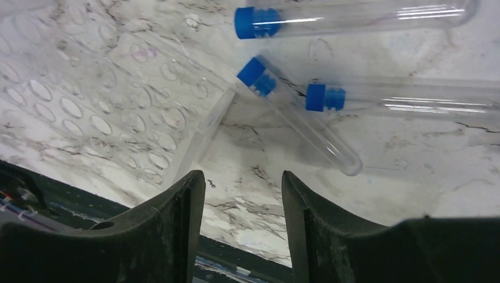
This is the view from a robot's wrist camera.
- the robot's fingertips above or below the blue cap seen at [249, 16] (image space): Below.
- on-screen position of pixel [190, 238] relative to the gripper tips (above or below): Below.
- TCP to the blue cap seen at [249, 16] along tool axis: 2.5 centimetres.
